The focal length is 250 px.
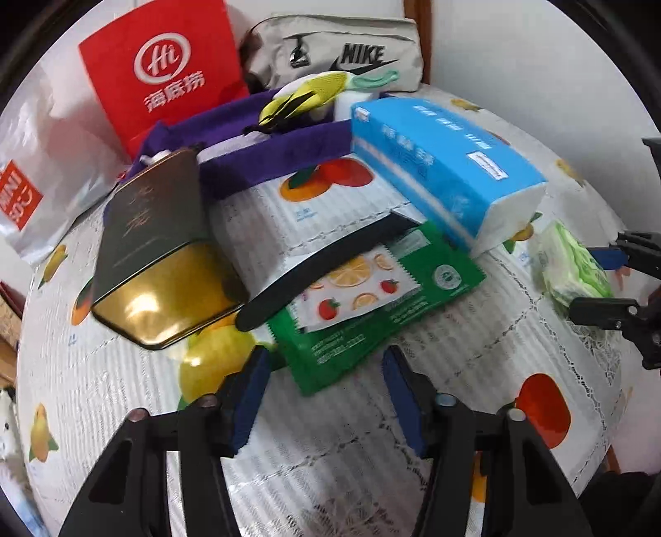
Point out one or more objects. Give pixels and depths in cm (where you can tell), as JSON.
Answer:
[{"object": "translucent plastic shopping bag", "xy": [37, 182]}, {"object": "red paper bag", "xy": [161, 74]}, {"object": "dark tin", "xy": [153, 248], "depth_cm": 9.4}, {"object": "flat black strip", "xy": [326, 264], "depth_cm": 14.7}]

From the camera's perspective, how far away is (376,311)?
131 mm

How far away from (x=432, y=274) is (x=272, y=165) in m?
0.160

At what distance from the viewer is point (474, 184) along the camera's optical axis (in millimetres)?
113

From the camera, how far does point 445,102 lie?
1.112ft

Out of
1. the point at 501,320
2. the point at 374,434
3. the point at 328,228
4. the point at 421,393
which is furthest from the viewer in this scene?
the point at 328,228

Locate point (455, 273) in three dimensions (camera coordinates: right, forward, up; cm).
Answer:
(7.7, 13.8, 0.8)

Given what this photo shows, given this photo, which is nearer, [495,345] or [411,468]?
[411,468]

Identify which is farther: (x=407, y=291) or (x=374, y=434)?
(x=407, y=291)

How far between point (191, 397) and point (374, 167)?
0.733 ft

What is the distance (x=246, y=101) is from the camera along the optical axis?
0.293 meters

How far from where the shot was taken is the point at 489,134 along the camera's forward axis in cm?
14.0

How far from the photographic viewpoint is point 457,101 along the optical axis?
348 millimetres

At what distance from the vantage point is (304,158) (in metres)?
0.209

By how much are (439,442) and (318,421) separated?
65 millimetres

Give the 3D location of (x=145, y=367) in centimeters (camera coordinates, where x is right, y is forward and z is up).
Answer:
(-11.7, 12.8, -5.2)

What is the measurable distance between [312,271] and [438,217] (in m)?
0.093

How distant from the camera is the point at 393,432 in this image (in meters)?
0.103
